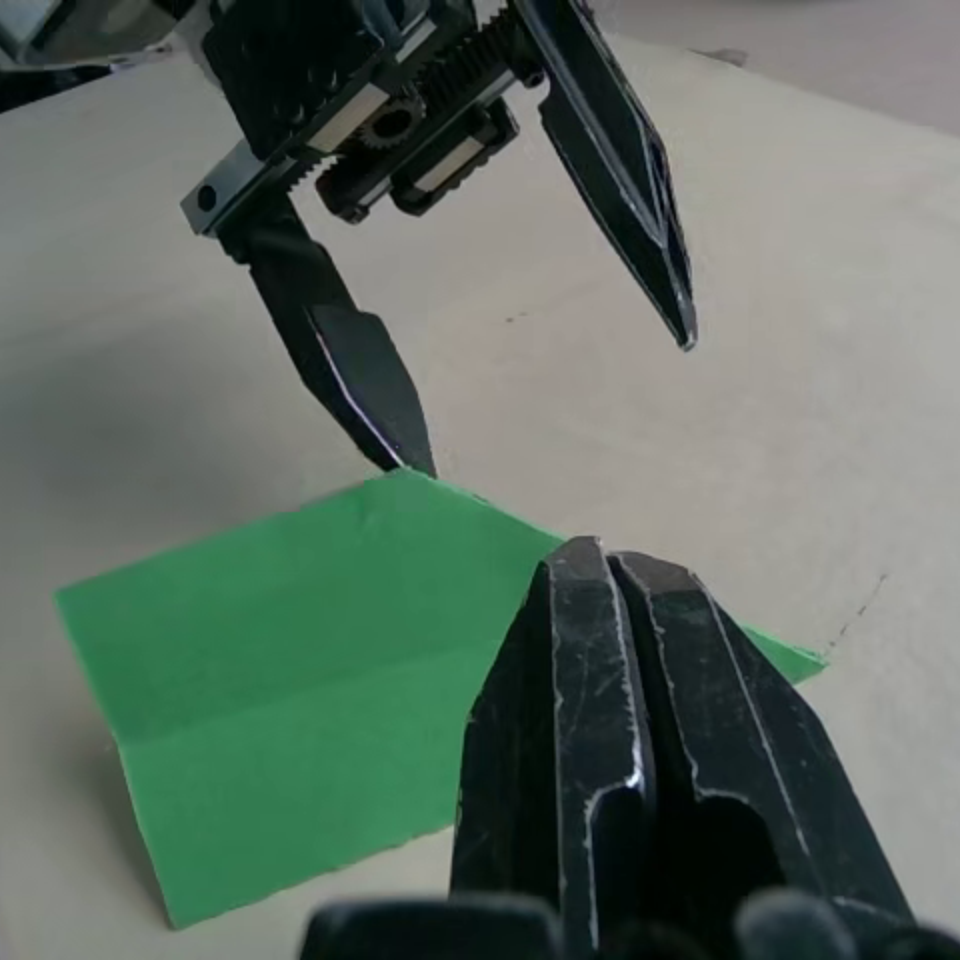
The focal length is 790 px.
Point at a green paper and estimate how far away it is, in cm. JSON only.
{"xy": [287, 669], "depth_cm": 15.6}
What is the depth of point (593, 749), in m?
0.060
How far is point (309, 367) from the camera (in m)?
0.165
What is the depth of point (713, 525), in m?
0.198
